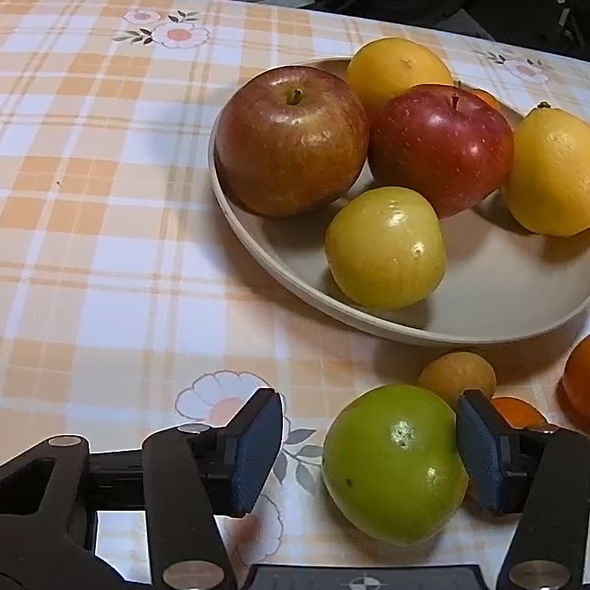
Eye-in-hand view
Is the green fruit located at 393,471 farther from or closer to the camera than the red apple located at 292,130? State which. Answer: closer
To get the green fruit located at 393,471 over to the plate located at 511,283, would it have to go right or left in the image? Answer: right
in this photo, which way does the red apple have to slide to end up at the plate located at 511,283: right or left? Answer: right
